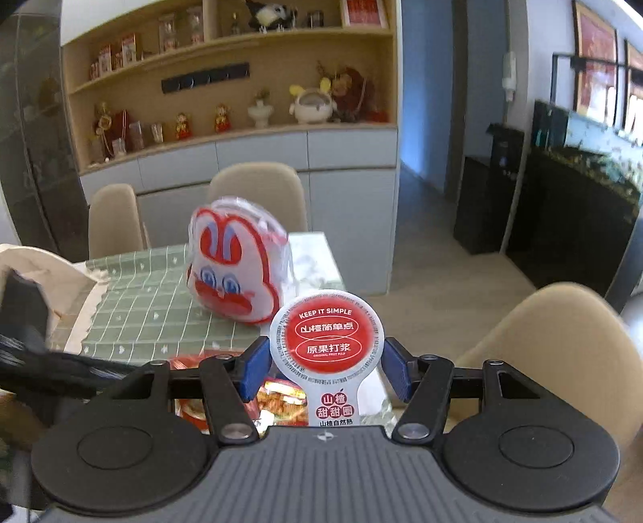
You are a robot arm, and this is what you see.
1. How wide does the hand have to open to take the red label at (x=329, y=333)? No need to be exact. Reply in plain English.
To fit around the red label at (x=329, y=333), the fingers should spread 42 mm.
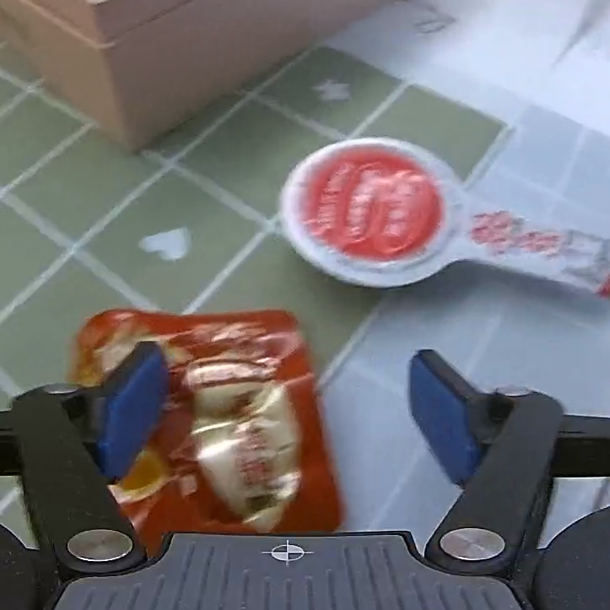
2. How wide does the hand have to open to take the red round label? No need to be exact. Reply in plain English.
To fit around the red round label, the fingers should spread 46 mm.
